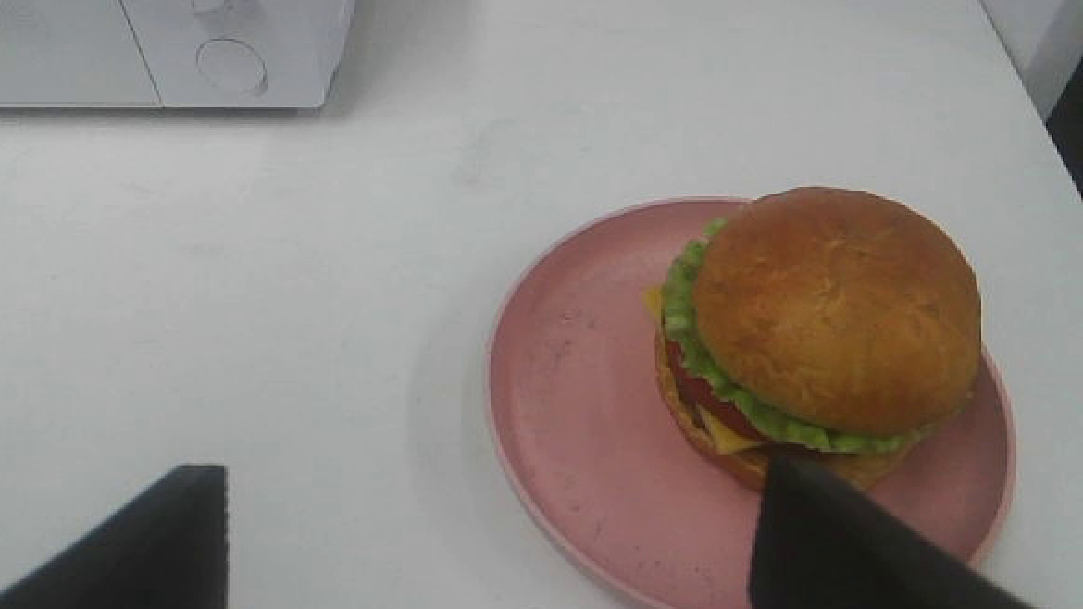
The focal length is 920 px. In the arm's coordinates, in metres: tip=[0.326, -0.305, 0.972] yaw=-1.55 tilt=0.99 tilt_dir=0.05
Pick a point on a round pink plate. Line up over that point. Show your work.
Round pink plate: pixel (584, 417)
Going straight down, the gripper lands: below the picture
Offset right in the picture ~ 0.038 m
Offset up in the picture ~ 0.142 m
Picture right, in the arm's axes = (cos(yaw), sin(yaw)) = (cos(-1.55), sin(-1.55)) = (0.021, -1.000)
Picture up, in the arm's axes = (-sin(yaw), cos(yaw)) = (1.000, 0.021)
Move = offset right * picture right + offset up * picture up = 0.038 * (0.021, -1.000) + 0.142 * (1.000, 0.021) = (0.143, -0.035) m
Goal = tip + move = (0.326, -0.305) + (0.143, -0.035) = (0.469, -0.340) m
Length of the move = sqrt(0.143**2 + (-0.035)**2) = 0.147 m
Already lined up (within 0.02 m)? 0.147 >= 0.02, so no
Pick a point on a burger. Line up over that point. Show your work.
Burger: pixel (824, 332)
Going straight down, the gripper lands: below the picture
Offset right in the picture ~ 0.111 m
Offset up in the picture ~ 0.122 m
Picture right, in the arm's axes = (cos(yaw), sin(yaw)) = (cos(-1.55), sin(-1.55)) = (0.021, -1.000)
Picture up, in the arm's axes = (-sin(yaw), cos(yaw)) = (1.000, 0.021)
Move = offset right * picture right + offset up * picture up = 0.111 * (0.021, -1.000) + 0.122 * (1.000, 0.021) = (0.124, -0.108) m
Goal = tip + move = (0.326, -0.305) + (0.124, -0.108) = (0.450, -0.413) m
Length of the move = sqrt(0.124**2 + (-0.108)**2) = 0.164 m
Already lined up (within 0.02 m)? 0.164 >= 0.02, so no
